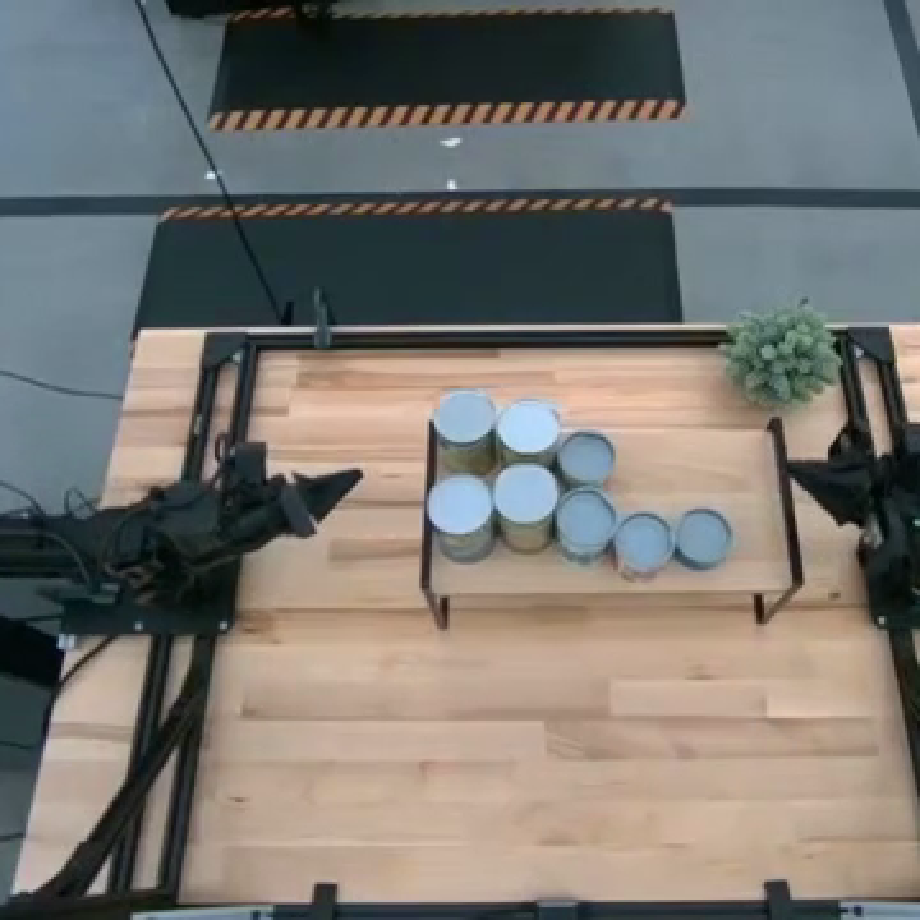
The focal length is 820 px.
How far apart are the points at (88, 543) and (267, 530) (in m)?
0.18
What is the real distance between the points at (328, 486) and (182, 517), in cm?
17.1
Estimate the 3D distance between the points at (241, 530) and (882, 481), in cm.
66.6
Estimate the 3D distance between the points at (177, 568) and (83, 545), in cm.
9.6
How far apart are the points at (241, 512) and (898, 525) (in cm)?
66.0
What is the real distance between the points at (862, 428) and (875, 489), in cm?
7.7
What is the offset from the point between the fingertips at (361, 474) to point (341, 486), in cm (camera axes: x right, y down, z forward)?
-1.9, 1.4, -2.1
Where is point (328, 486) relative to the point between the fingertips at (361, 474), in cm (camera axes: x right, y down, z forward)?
-3.1, 1.4, -2.9
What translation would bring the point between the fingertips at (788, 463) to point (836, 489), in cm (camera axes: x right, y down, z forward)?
4.7, 2.5, -0.4
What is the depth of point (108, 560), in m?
0.84
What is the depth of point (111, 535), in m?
0.85
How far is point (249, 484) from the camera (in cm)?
87.8
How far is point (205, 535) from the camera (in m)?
0.81
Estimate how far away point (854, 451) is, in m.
0.81
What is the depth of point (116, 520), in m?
0.86
